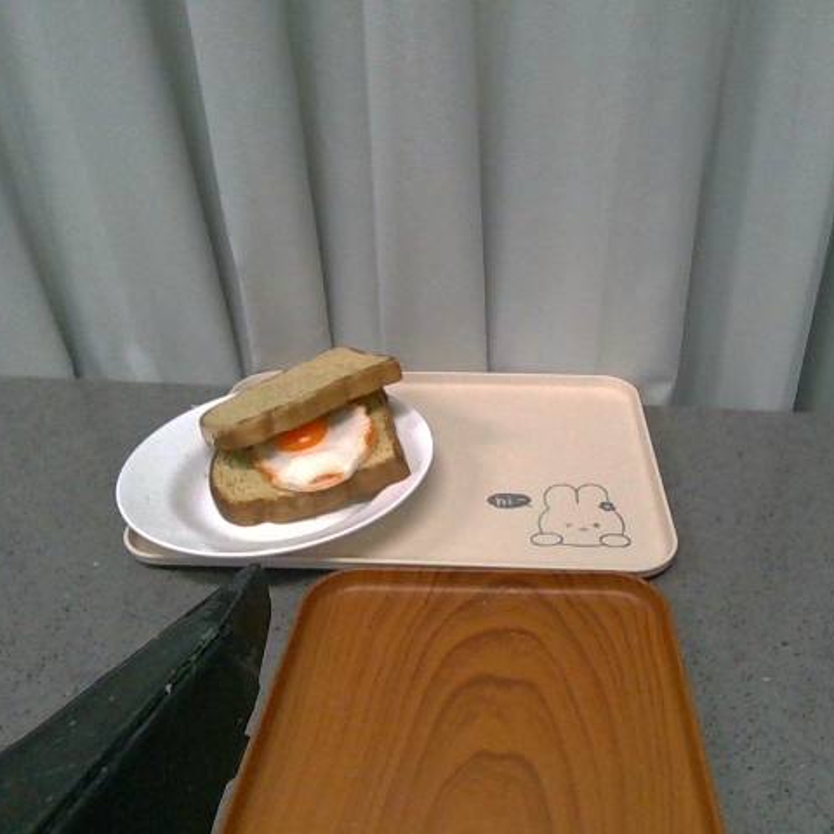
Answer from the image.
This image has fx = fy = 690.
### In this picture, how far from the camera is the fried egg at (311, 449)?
501 millimeters

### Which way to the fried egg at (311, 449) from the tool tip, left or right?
left

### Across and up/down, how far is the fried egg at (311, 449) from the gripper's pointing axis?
left: 134 millimeters, down: 196 millimeters

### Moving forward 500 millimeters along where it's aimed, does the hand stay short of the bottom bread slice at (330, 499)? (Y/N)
N

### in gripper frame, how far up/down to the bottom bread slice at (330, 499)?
down: 219 millimeters

